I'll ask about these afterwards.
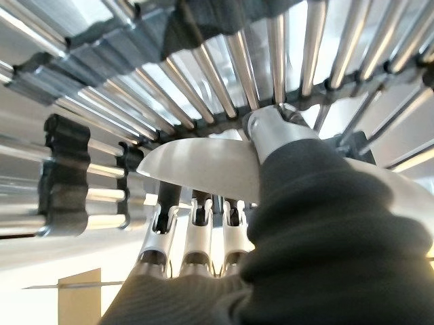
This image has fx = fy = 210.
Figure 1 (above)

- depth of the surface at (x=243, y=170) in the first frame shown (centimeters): 9
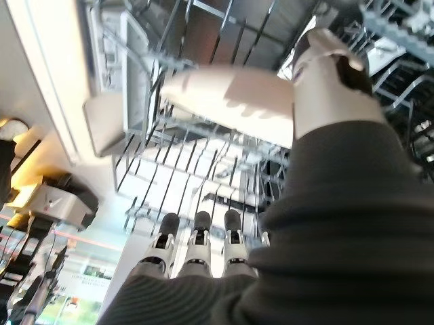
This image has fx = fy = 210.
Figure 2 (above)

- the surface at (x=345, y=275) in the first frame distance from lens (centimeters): 4
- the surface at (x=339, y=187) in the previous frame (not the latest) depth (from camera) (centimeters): 5
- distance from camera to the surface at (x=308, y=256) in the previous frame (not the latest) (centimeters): 5
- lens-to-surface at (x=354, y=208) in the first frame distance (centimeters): 5
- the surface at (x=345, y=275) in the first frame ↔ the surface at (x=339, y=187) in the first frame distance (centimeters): 2
